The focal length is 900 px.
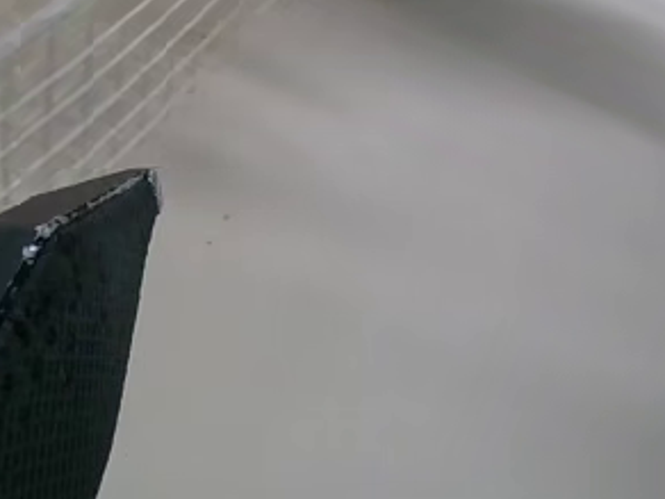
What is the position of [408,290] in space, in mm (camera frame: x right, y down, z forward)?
(23, 12, 274)

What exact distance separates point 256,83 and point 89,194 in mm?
229

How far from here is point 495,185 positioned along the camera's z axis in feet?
1.017

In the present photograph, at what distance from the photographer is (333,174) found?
29.5 cm

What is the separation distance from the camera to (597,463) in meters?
0.255

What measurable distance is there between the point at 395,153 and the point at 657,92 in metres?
0.132

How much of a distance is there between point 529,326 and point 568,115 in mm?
103

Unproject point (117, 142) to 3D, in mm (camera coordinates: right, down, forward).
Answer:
(-66, -33, 280)

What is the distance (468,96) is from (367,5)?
56mm

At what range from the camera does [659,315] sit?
292 millimetres

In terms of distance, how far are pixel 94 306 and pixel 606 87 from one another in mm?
314

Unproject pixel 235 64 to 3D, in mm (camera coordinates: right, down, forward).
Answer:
(-33, -65, 313)

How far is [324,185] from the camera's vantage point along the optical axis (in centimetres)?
29.1

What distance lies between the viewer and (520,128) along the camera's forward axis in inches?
12.98

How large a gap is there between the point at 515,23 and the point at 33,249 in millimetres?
325

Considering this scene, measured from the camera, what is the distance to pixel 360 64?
0.328m

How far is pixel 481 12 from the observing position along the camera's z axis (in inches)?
14.40

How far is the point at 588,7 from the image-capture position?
0.388m
